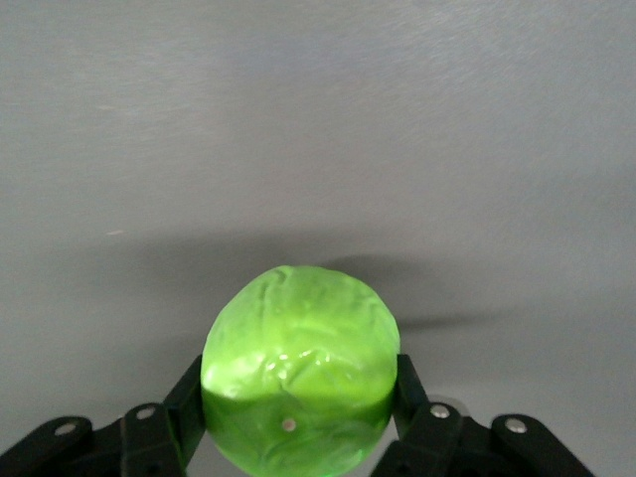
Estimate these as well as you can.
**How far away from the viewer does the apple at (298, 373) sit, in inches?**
Depth: 4.5 inches.

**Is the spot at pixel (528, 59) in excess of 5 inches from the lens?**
yes

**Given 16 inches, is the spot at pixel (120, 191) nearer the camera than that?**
yes

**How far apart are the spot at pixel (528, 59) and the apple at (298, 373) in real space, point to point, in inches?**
It comes to 6.4 inches.

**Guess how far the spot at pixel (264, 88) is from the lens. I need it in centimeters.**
17.8 centimeters.

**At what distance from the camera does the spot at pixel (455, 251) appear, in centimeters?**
I'd estimate 18.9 centimeters.

